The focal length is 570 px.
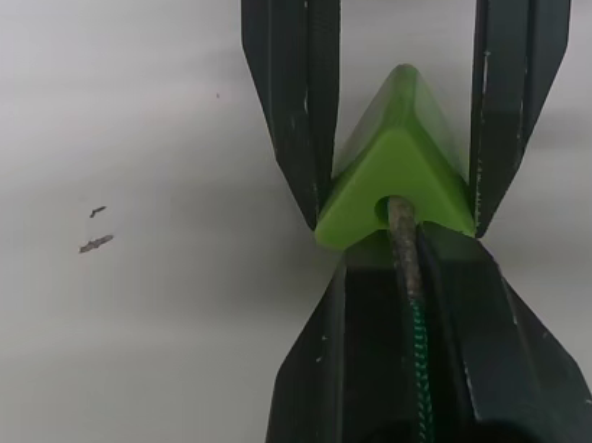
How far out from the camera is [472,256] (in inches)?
3.31

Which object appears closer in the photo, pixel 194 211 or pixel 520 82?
pixel 520 82

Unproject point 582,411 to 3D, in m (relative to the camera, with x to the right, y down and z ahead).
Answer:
(0.032, 0.021, 0.061)

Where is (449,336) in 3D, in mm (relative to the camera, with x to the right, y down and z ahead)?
(19, 14, 69)

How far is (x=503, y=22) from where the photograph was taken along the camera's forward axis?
0.314ft

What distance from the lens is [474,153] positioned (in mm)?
105

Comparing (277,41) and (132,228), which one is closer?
(277,41)

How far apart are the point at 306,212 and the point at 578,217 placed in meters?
0.058

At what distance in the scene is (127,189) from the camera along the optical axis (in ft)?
0.468

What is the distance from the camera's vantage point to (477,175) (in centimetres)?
10.4

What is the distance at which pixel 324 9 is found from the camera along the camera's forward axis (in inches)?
4.24

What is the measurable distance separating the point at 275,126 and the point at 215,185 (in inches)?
1.34

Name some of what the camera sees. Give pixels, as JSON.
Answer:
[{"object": "lace", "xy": [420, 374]}]

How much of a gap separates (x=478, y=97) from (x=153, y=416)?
8.1 cm

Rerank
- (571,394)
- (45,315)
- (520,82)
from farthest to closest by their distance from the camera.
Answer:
(45,315)
(520,82)
(571,394)

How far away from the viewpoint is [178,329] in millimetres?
115

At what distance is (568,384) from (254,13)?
0.084 meters

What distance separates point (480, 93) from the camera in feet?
0.328
